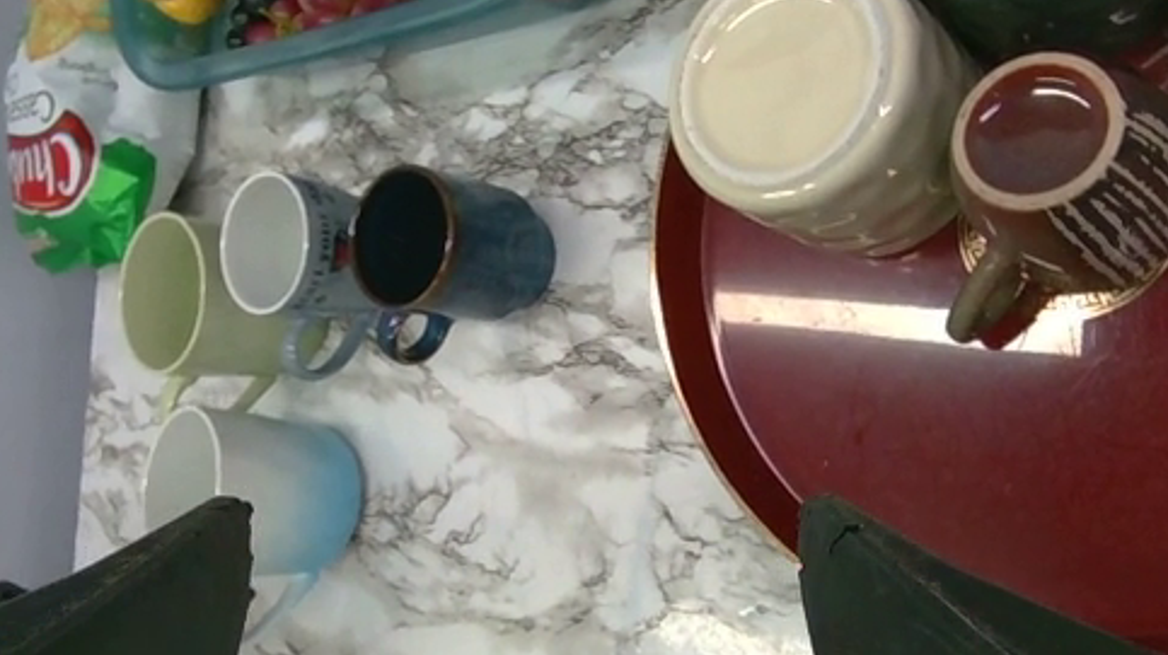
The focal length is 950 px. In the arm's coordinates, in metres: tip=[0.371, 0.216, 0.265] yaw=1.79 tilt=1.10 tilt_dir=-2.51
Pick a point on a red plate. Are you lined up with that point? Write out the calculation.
Red plate: at (1120, 462)
Going straight down, the gripper lands at: (959, 489)
Gap right in the picture ≈ 0.052 m
Gap up in the picture ≈ 0.009 m
Picture right, in the arm's axes = (cos(yaw), sin(yaw)) = (cos(1.79), sin(1.79)) = (-0.217, 0.976)
Picture up, in the arm's axes = (-sin(yaw), cos(yaw)) = (-0.976, -0.217)
Move = gap right × picture right + gap up × picture up = 0.052 × (-0.217, 0.976) + 0.009 × (-0.976, -0.217) = (-0.020, 0.049) m
Target = tip + move = (0.371, 0.216) + (-0.020, 0.049) = (0.351, 0.265) m
Length of the move = √((-0.020)² + 0.049²) = 0.053 m
Lined up (within 0.02 m)? 0.053 ≥ 0.02, so no
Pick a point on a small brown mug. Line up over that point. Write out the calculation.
Small brown mug: at (1077, 165)
Going straight down, the gripper lands at: (959, 489)
Gap right in the picture ≈ 0.058 m
Gap up in the picture ≈ 0.083 m
Picture right, in the arm's axes = (cos(yaw), sin(yaw)) = (cos(1.79), sin(1.79)) = (-0.217, 0.976)
Picture up, in the arm's axes = (-sin(yaw), cos(yaw)) = (-0.976, -0.217)
Move = gap right × picture right + gap up × picture up = 0.058 × (-0.217, 0.976) + 0.083 × (-0.976, -0.217) = (-0.094, 0.039) m
Target = tip + move = (0.371, 0.216) + (-0.094, 0.039) = (0.277, 0.255) m
Length of the move = √((-0.094)² + 0.039²) = 0.102 m
Lined up to begin with (within 0.02 m)? 0.102 ≥ 0.02, so no
